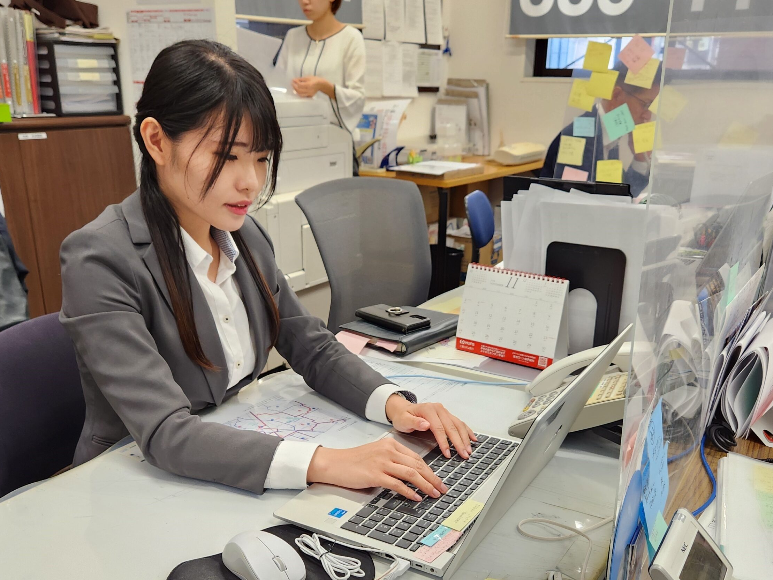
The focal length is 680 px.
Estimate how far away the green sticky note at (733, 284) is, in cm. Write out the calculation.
Edges: (734, 264), (729, 303)
Real span ≈ 6.9 cm
Apparent span = √((734 - 729)² + (303 - 264)²) = 39 px
Distance from the camera = focal length · real span / apparent span = 680 · 6.9 / 39 = 120.3 cm
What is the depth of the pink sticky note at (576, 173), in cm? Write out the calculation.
Edges: (562, 172), (587, 179)
Real span ≈ 11.5 cm
Apparent span = √((587 - 562)² + (179 - 172)²) = 26 px
Distance from the camera = focal length · real span / apparent span = 680 · 11.5 / 26 = 300.8 cm
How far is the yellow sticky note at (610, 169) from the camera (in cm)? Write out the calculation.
Edges: (595, 171), (622, 171)
Real span ≈ 11.3 cm
Apparent span = 622 - 595 = 27 px
Distance from the camera = focal length · real span / apparent span = 680 · 11.3 / 27 = 284.6 cm
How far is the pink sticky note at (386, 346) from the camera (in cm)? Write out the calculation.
Edges: (371, 339), (398, 348)
Real span ≈ 6.3 cm
Apparent span = √((398 - 371)² + (348 - 339)²) = 28 px
Distance from the camera = focal length · real span / apparent span = 680 · 6.3 / 28 = 153.0 cm
